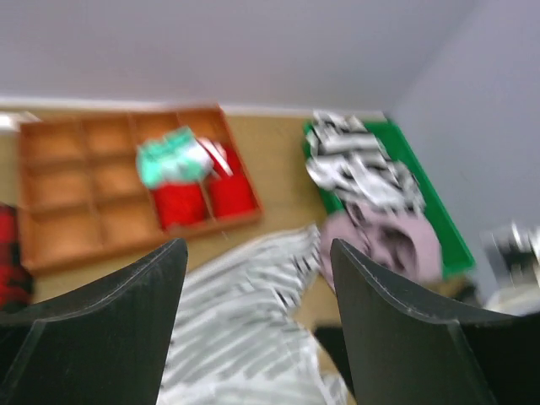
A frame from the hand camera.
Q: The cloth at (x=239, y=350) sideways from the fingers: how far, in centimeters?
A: 3.9 cm to the left
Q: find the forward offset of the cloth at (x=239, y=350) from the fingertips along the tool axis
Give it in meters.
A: around 0.057 m
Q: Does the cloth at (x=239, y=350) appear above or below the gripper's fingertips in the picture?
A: below
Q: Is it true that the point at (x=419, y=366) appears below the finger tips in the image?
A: yes
